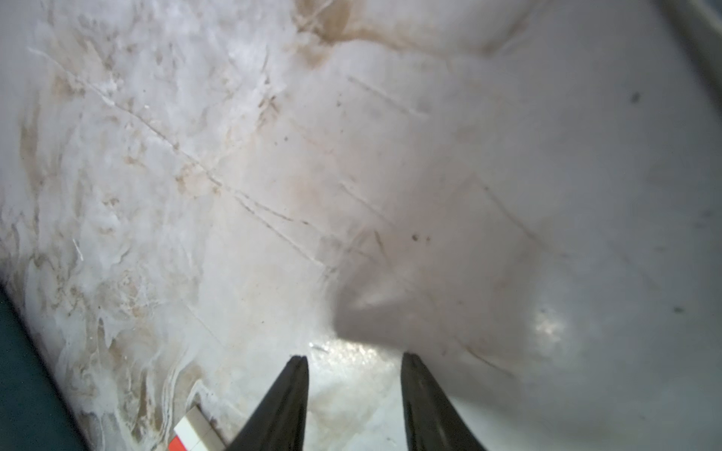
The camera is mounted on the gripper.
Pixel (x=156, y=175) is how far from the camera?
A) 24.6 centimeters B) 13.0 centimeters
B
For pixel (x=303, y=260) and pixel (x=436, y=151), how much farther from the camera is the first?
A) 3.7 centimeters B) 2.5 centimeters
B
Which is more close to camera, pixel (x=172, y=24) or pixel (x=482, y=306)?
A) pixel (x=482, y=306) B) pixel (x=172, y=24)
A
Where along the depth axis is pixel (x=408, y=65), counting from the camera?
A) 7.9 centimeters B) 3.8 centimeters
A
How far back from the lens is pixel (x=612, y=148)?
A) 12.5 centimeters B) 6.5 centimeters C) 3.4 centimeters D) 24.2 centimeters
B
Straight-line distance, pixel (x=482, y=306) to pixel (x=156, y=175)?
A) 26.5 centimeters B) 15.8 centimeters
B
